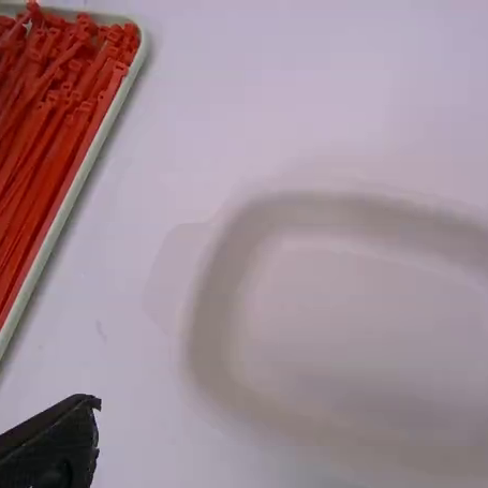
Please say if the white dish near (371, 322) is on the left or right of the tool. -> Right, that's it.
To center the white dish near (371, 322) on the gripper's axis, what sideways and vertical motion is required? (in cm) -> Shift 4.2 centimetres to the right and 6.6 centimetres down.
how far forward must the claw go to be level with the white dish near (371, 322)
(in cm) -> Something like 13.7 centimetres.
